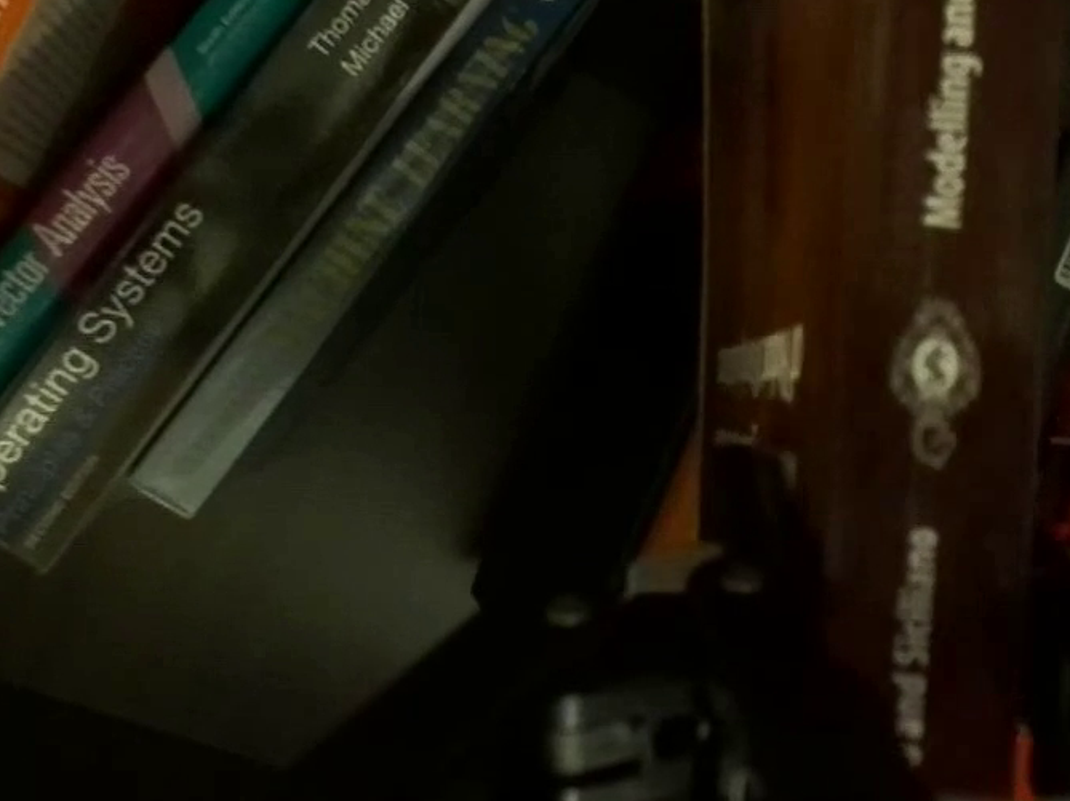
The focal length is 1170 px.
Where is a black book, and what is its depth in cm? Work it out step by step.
Pixel: (55, 445)
Edge pixels: (199, 143), (311, 228)
Size in the image = sqrt((311 - 199)**2 + (228 - 143)**2) = 141 px
Actual size ~ 3.7 cm
Distance from the camera = focal length * actual size / size in the image = 1170 * 3.7 / 141 = 30.7 cm
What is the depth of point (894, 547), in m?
0.127
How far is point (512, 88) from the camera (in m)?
0.358
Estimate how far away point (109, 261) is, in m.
0.319
